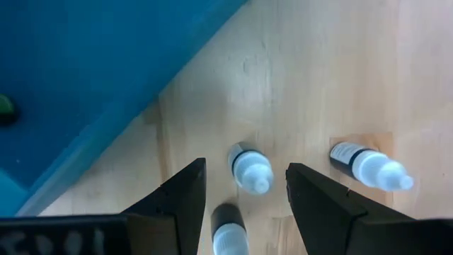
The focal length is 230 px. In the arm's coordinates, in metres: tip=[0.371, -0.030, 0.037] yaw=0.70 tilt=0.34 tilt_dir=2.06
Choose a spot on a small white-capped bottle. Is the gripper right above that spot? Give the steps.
Small white-capped bottle: pixel (365, 163)
Going straight down, the gripper lands at: (249, 169)
Error right in the image: about 0.057 m
Error up in the image: about 0.002 m
Image right, in the arm's axes = (cos(yaw), sin(yaw)) = (cos(0.70), sin(0.70)) = (0.765, 0.644)
Image up, in the arm's axes = (-sin(yaw), cos(yaw)) = (-0.644, 0.765)
Move = error right * image right + error up * image up = 0.057 * (0.765, 0.644) + 0.002 * (-0.644, 0.765) = (0.042, 0.038) m
Goal = tip + move = (0.371, -0.030) + (0.042, 0.038) = (0.413, 0.008) m
Distance to move = sqrt(0.042^2 + 0.038^2) = 0.057 m
Lined up (within 0.02 m)? 0.057 >= 0.02, so no
